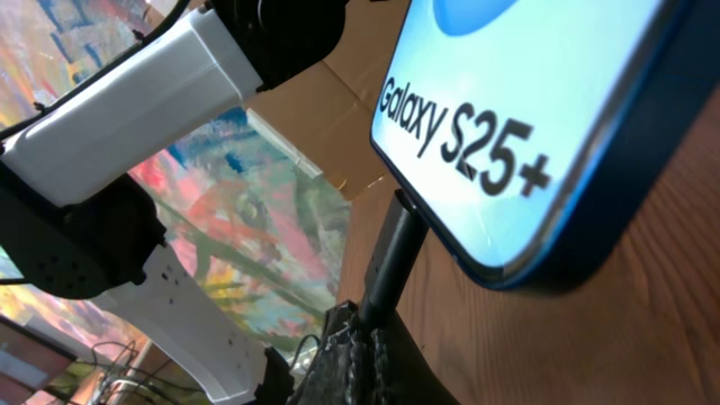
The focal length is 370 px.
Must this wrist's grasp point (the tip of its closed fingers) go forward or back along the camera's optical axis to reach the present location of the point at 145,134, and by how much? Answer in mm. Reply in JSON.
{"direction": "forward", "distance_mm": 139}

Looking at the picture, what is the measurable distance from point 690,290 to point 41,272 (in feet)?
1.705

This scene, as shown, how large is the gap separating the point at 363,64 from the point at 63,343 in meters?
1.500

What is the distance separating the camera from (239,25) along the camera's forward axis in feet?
0.638

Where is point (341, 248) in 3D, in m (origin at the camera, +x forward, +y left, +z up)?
(1.091, 0.046, -0.140)

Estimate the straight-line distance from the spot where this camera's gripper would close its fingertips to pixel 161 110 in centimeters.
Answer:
19.9

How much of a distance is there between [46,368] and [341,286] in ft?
4.513

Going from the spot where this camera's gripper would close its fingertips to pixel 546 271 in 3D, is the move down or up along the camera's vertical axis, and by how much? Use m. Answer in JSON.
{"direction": "up", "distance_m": 0.027}

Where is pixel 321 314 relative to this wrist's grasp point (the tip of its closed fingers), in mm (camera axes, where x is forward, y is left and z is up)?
(1218, 128, -372)

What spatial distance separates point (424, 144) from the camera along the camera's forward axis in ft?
0.225

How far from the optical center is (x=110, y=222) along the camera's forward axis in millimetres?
295

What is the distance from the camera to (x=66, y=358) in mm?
1344

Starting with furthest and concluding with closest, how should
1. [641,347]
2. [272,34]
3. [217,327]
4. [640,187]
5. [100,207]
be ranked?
1. [217,327]
2. [641,347]
3. [100,207]
4. [272,34]
5. [640,187]

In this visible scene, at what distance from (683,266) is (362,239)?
535mm

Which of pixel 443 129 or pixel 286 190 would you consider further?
pixel 286 190

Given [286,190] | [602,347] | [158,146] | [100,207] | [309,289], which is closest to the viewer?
[158,146]

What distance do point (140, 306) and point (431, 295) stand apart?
368 mm

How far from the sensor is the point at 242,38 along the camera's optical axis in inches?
7.80

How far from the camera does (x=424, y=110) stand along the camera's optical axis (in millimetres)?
72

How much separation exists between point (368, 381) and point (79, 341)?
1760 millimetres

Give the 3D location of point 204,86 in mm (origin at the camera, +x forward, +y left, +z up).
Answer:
(216, 90, 68)

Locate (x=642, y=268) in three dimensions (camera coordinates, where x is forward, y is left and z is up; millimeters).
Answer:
(352, -278, -65)

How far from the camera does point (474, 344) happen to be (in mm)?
430

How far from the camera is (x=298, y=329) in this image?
139.0cm

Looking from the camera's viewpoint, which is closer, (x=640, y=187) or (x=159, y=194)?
(x=640, y=187)

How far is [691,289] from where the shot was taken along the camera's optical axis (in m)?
0.314

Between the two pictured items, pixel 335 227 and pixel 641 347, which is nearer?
pixel 641 347
